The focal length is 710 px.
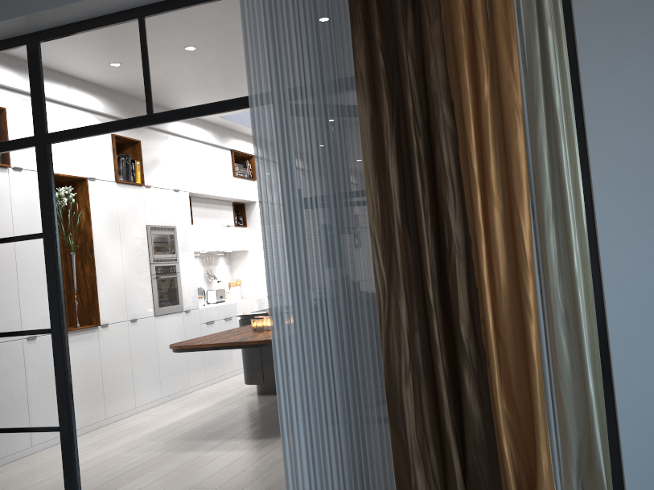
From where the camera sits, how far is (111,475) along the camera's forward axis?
498 cm

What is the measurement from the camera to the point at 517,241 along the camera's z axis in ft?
8.81

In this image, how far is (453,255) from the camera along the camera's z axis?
109 inches

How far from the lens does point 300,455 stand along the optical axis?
307 cm

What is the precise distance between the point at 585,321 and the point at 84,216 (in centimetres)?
545

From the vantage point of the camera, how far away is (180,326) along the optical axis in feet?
27.2

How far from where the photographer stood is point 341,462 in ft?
9.88

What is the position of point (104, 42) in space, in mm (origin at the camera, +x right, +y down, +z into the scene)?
(-1150, -1052, 3709)

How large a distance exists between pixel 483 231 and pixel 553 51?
725 mm

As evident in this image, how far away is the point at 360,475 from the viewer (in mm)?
2982

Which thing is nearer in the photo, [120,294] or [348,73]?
[348,73]

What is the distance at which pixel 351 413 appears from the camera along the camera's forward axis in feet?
9.78

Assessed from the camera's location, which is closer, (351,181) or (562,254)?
(562,254)

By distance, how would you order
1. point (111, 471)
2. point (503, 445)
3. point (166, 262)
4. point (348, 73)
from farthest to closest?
point (166, 262) → point (111, 471) → point (348, 73) → point (503, 445)

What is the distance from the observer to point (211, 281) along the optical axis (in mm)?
10192

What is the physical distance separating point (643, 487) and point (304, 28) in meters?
2.29

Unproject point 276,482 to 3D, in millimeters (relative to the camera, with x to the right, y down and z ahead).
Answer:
(-313, 1470, 4411)

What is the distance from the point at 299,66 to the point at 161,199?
5.38m

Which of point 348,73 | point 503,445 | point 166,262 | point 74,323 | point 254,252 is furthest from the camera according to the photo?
point 254,252

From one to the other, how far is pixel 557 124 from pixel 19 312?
2930 millimetres

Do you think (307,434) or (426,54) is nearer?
(426,54)

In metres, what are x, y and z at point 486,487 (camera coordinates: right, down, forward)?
(0.61, 0.93, 2.72)

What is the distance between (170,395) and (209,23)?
210 inches
